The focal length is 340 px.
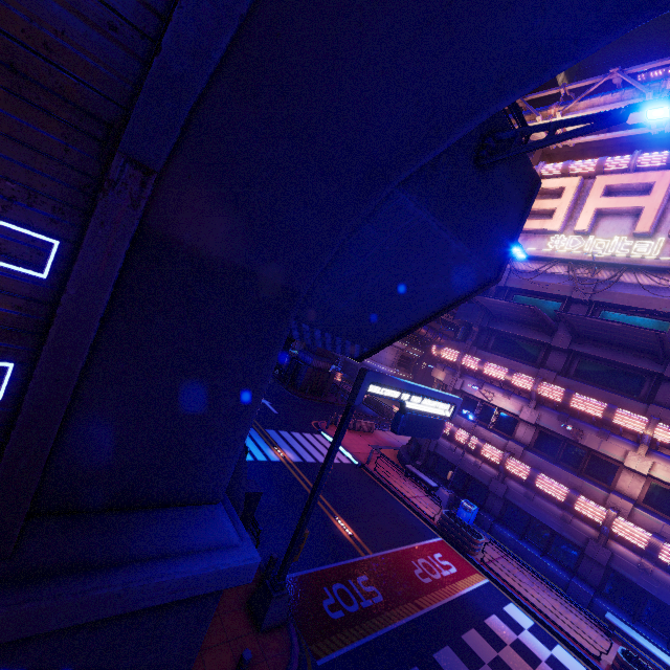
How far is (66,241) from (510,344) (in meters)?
23.8

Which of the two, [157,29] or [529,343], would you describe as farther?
[529,343]

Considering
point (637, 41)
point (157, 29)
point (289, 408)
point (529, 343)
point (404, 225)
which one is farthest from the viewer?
point (637, 41)

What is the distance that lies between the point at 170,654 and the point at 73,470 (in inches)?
145

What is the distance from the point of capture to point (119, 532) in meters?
4.63

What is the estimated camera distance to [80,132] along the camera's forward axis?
10.8 ft

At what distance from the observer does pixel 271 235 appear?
4664 millimetres

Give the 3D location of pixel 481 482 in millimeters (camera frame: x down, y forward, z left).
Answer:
(9275, 21125, -9209)

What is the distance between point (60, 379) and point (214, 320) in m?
1.84

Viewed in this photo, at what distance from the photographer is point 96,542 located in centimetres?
443

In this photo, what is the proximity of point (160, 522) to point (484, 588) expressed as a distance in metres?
15.5

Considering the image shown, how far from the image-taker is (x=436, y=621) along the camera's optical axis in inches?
458

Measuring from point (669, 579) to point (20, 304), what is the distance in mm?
23250

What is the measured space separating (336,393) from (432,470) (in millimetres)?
17299

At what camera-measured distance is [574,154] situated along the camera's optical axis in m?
24.8

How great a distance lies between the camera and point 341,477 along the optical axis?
19.6 meters

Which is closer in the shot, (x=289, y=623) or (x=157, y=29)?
(x=157, y=29)

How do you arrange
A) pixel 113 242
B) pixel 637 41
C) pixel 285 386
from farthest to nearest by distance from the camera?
pixel 637 41 > pixel 285 386 > pixel 113 242

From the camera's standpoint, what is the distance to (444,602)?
501 inches

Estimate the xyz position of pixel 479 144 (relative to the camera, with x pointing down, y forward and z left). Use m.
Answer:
(-3.81, 6.71, -2.91)

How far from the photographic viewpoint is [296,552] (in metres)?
9.08

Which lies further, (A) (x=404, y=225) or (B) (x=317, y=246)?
(A) (x=404, y=225)

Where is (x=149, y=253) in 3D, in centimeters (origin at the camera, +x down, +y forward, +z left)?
(-99, 410, 227)
